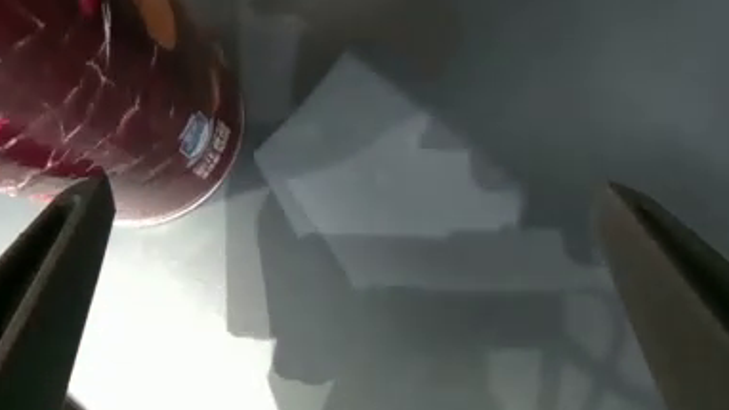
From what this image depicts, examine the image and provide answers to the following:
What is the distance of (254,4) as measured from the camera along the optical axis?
0.702ft

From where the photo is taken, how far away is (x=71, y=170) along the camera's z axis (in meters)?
0.12

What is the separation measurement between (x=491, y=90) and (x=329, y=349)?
3.93 inches

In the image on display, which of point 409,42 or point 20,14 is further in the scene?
point 409,42

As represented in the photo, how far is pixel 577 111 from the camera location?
210 mm

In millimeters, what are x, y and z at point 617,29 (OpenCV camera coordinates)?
(84, -58, 216)

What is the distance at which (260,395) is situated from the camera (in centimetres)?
19.1

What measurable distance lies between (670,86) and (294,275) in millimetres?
137

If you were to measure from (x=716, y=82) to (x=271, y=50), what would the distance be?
0.15 metres

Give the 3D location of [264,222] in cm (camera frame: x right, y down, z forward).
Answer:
(-3.3, 0.6, 20.0)

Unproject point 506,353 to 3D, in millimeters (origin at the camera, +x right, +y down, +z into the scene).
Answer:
(43, 46, 195)

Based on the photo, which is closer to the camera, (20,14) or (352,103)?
(20,14)

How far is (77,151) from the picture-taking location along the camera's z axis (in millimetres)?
118

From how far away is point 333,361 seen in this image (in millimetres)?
193

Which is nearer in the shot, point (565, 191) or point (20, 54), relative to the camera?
point (20, 54)

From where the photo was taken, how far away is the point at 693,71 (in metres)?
0.21

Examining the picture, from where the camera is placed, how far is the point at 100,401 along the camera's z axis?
0.19 metres

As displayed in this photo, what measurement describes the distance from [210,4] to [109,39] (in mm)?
115

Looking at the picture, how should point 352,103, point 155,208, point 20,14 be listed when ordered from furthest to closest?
point 352,103 → point 155,208 → point 20,14

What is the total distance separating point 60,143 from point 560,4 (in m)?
0.17

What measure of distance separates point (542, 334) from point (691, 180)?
0.229 feet

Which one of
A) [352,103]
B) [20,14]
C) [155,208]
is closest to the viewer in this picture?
[20,14]

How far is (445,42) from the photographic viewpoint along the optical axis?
0.21 meters
